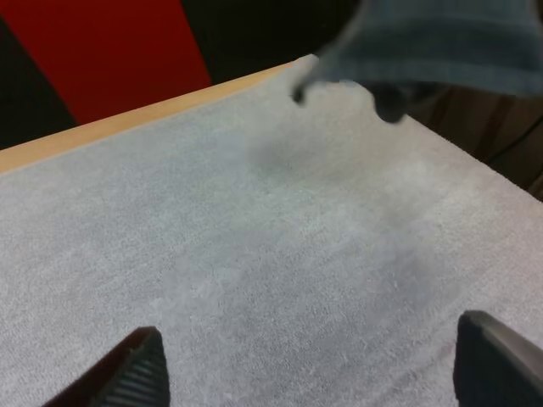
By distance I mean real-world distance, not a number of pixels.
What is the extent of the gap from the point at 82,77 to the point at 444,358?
0.705 meters

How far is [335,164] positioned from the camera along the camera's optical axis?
648 mm

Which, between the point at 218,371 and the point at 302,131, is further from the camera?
the point at 302,131

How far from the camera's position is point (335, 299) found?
0.499m

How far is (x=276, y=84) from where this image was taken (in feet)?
2.477

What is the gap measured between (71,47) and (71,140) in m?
0.289

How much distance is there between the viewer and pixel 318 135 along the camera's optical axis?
0.686 m

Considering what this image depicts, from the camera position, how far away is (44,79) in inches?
32.12

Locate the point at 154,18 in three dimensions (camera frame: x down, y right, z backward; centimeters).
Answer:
(-32.2, -21.2, -86.2)

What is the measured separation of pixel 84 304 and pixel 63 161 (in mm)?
192

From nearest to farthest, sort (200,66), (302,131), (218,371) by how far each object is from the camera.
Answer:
(218,371) < (302,131) < (200,66)

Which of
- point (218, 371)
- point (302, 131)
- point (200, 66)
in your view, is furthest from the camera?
point (200, 66)

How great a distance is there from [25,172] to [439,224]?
45.9cm

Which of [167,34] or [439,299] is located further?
[167,34]

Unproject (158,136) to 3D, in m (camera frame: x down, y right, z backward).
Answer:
(-0.093, -0.151, -0.628)

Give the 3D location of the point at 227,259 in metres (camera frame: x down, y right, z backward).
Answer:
(0.046, -0.055, -0.513)

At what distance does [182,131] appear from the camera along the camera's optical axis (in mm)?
642

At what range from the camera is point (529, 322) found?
0.518 m

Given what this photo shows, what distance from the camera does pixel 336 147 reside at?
0.672 meters

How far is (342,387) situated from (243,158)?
0.302 m

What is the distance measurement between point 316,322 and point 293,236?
4.18 inches

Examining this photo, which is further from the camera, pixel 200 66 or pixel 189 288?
pixel 200 66

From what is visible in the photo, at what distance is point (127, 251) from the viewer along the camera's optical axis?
0.500m
